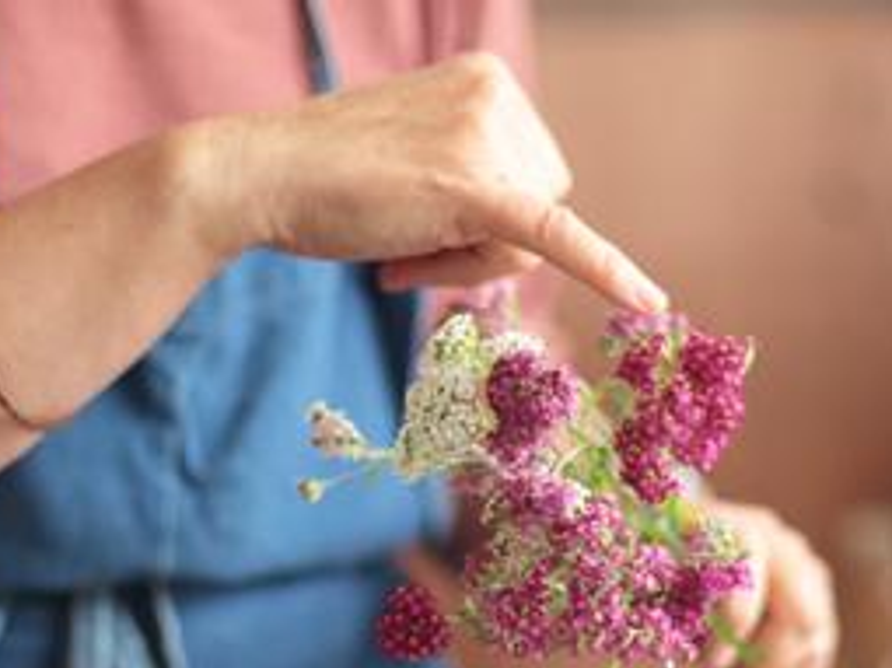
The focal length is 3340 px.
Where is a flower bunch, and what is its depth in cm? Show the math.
Position in the image: (568, 494)
Endpoints: (449, 316), (680, 666)
Size in pixels = √((680 - 449)² + (666 - 316)²) = 419 px
True size ≈ 12.3 cm
Distance = focal length · true size / size in pixels = 3340 · 12.3 / 419 = 98.0 cm
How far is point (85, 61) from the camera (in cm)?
127.3
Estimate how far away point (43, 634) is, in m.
1.39
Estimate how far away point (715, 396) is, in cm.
98.2
